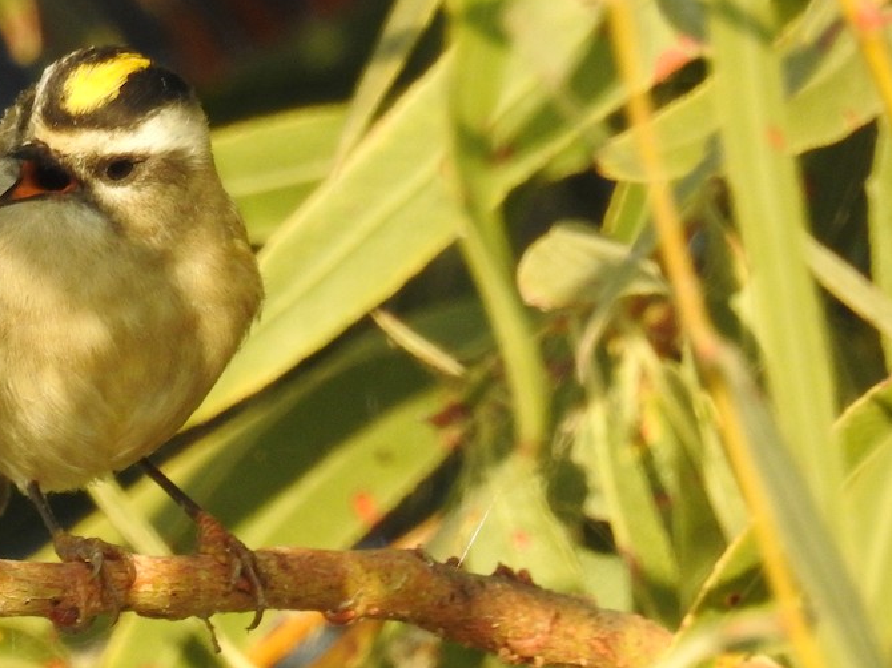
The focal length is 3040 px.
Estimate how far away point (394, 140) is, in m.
0.330
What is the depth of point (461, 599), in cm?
30.8
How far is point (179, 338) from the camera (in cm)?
38.5
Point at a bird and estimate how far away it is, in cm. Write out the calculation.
Location: (84, 294)
Endpoints: (55, 548), (117, 45)
Size in the image = √((117 - 55)² + (548 - 45)²) = 507 px
Actual size ≈ 6.5 cm
Depth = focal length · actual size / size in the image = 3040 · 6.5 / 507 = 39.0 cm
